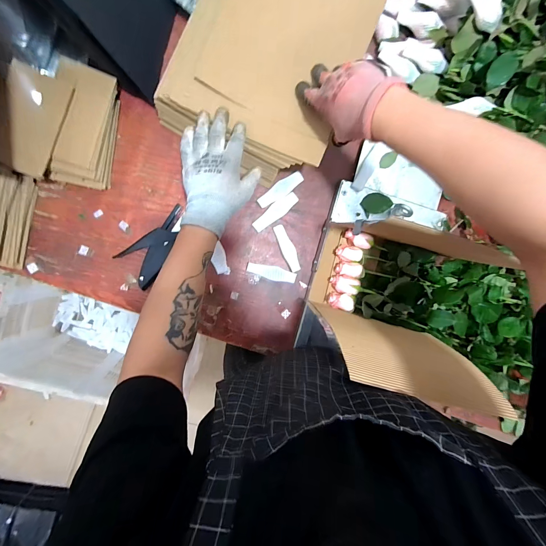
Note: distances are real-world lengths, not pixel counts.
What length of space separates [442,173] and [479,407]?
0.267 metres

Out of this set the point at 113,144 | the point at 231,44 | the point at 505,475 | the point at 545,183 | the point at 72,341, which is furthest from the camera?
the point at 72,341

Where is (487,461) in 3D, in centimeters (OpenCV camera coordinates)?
(14.9, 13.1, 19.9)

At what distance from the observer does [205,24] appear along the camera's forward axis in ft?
1.322

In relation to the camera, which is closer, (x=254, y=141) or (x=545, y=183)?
(x=545, y=183)

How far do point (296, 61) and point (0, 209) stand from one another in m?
0.495

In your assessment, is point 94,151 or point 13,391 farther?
point 13,391

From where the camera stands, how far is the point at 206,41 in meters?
0.405

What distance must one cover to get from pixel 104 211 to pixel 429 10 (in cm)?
65.3

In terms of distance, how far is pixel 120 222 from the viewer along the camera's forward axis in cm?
49.0

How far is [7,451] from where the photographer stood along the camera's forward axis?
1357 mm

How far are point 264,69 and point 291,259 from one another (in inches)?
11.74

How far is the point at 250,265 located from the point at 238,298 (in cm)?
6.8

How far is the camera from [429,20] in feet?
1.623

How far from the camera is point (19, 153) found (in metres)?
0.416

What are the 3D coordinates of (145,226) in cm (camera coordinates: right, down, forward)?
(-22.2, -8.1, 49.8)

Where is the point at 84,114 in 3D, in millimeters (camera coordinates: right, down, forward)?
(-278, -234, 425)

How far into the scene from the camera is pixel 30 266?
1.587ft

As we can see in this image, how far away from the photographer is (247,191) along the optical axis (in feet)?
1.341

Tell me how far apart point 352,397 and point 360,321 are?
0.688 ft

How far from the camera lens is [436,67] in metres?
0.489

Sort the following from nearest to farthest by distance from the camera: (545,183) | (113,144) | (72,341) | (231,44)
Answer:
(545,183) < (231,44) < (113,144) < (72,341)

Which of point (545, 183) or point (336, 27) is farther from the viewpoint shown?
point (336, 27)
